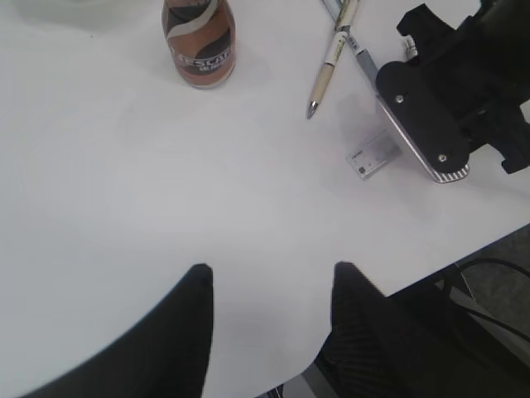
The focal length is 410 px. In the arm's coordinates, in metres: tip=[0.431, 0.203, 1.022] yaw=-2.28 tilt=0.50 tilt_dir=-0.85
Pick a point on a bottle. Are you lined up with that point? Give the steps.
Bottle: at (199, 26)
Spot straight below the gripper: (247, 253)
Error right in the image ≈ -0.040 m
Error up in the image ≈ 0.166 m
Image right, in the arm's axes = (cos(yaw), sin(yaw)) = (cos(-2.28), sin(-2.28)) = (-0.651, -0.759)
Image up, in the arm's axes = (-sin(yaw), cos(yaw)) = (0.759, -0.651)
Move = error right * image right + error up * image up = -0.040 * (-0.651, -0.759) + 0.166 * (0.759, -0.651) = (0.152, -0.078) m
Goal = tip + move = (0.431, 0.203) + (0.152, -0.078) = (0.583, 0.125) m
Length of the move = sqrt(0.152^2 + (-0.078)^2) = 0.171 m
Lined up (within 0.02 m)? 0.171 >= 0.02, so no
